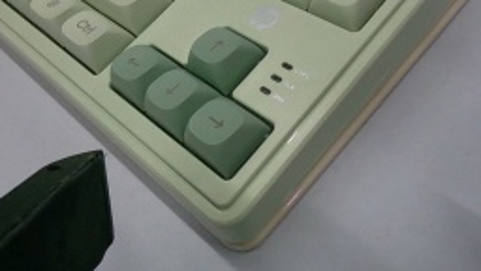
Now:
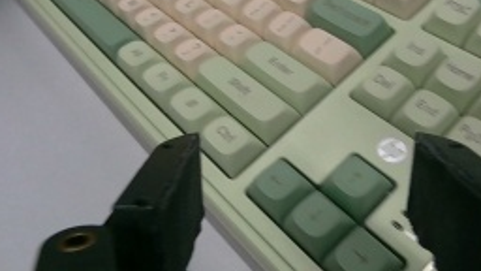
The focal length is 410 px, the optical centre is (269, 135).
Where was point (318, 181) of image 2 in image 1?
[184, 60]
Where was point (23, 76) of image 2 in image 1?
out of view
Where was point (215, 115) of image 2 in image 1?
[76, 11]
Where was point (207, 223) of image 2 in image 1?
[87, 133]
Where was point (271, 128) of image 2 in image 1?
[136, 16]
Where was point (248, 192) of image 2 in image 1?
[112, 84]
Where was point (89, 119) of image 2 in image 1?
out of view
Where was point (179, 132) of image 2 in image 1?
[42, 37]
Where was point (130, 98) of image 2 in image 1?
out of view
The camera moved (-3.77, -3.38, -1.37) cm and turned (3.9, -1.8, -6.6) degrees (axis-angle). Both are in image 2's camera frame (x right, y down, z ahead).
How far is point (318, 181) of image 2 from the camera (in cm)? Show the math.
In image 1: (184, 60)
Lens distortion: small
Corrected for the turn = (184, 60) rotated by (-3.9, 1.8, 6.6) degrees = (206, 80)
Disparity in x = 206 - 318 = -112 px
Pixels from centre = 206 - 269 = -63 px
Depth = (focal length * move right - pixels from centre * move ahead) / disparity = (410 * (-3.77) - (-63) * (-1.37)) / (-112) = (-1545.7 - 86.31) / (-112) = -1632.01 / (-112) = 14.6 cm
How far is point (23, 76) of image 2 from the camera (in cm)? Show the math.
In image 1: out of view, so can't triangulate
Depth: about 24.2 cm
